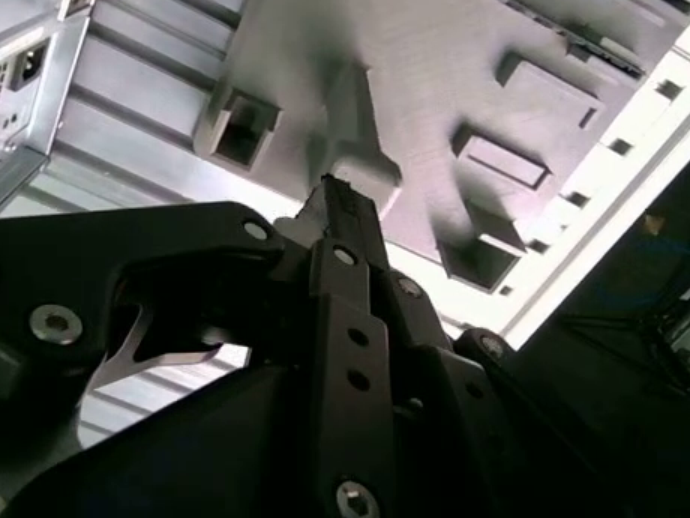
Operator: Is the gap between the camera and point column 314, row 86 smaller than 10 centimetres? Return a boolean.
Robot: false
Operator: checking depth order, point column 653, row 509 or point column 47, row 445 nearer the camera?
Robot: point column 47, row 445
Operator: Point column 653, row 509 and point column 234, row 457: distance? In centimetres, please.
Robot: My estimate is 6.9 centimetres.
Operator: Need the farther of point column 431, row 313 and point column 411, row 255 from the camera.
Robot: Point column 411, row 255 is the more distant one.
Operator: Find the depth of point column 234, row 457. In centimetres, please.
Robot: I'd estimate 7.3 centimetres.
